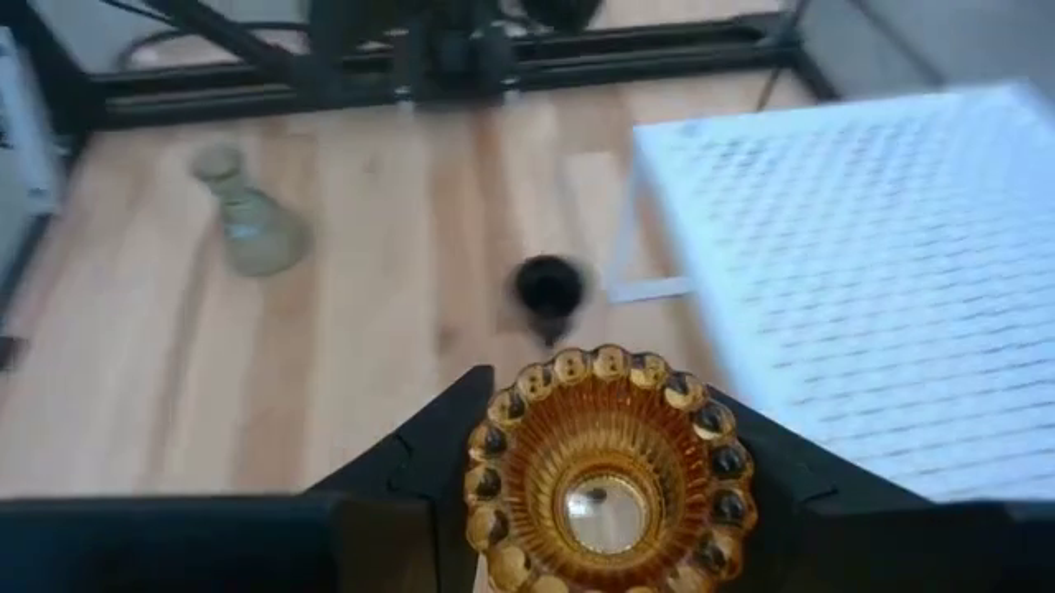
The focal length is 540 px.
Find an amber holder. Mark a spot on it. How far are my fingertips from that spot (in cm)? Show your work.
Where the fingertips would meet: pixel (581, 391), depth: about 10.9 cm
Amber holder: pixel (602, 417), depth: about 7.8 cm
Forward = object depth - fingertip depth = 7.8 - 10.9 = -3.1 cm
Right of the fingertips: about 0.0 cm
Down from the fingertips: about -0.1 cm
Straight-line distance = sqrt(forward^2 + right^2 + down^2) = sqrt((-3.1)^2 + 0.0^2 + (-0.1)^2) = 3.1 cm
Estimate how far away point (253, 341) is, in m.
0.388
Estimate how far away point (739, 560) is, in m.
0.067
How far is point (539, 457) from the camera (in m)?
0.075
